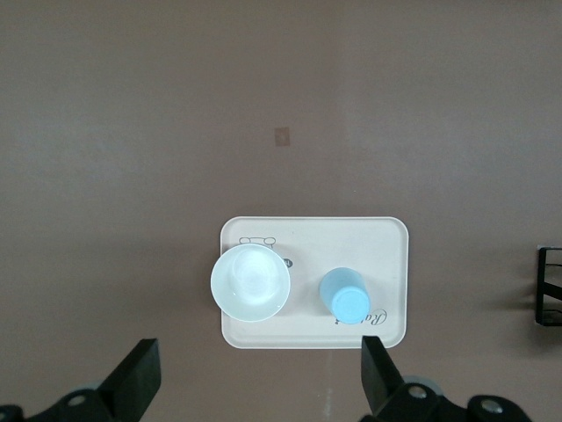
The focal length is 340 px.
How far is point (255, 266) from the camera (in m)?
0.55
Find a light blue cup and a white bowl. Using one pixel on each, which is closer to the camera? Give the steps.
Light blue cup: pixel (344, 294), depth: about 48.0 cm
White bowl: pixel (250, 279), depth: about 54.8 cm
Compare the depths: 48.0 < 54.8
Answer: light blue cup
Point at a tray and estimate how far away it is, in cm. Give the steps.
Location: (314, 245)
Opposite edges: (314, 217), (314, 348)
Apparent size = 348 - 217 = 131 px
True size: about 22.0 cm
Depth = focal length * true size / apparent size = 340 * 22.0 / 131 = 57.1 cm
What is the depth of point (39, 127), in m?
0.55
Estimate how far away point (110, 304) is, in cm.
56.8
